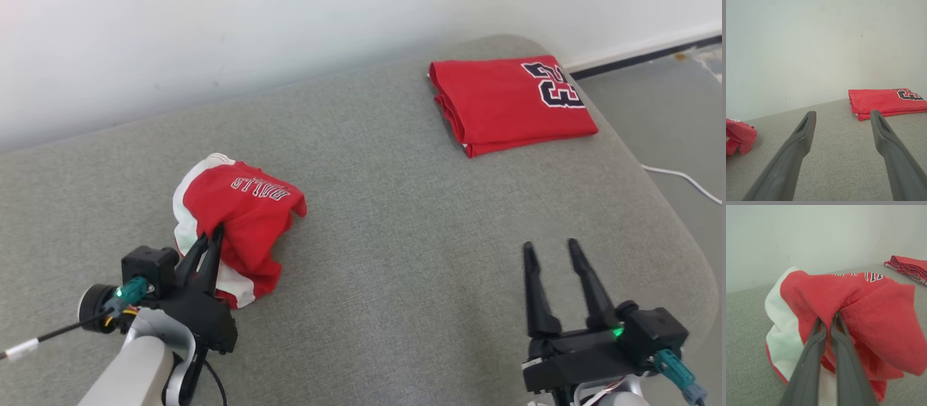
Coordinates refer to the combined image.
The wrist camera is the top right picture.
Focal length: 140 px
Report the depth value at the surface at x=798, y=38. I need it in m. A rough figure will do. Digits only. 0.57
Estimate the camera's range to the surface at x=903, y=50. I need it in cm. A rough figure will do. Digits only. 59
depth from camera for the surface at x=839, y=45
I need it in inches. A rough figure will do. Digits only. 23
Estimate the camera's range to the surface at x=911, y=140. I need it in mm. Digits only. 247
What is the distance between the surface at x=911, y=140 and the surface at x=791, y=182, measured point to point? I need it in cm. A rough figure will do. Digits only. 26
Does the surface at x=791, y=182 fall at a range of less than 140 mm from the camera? Yes.
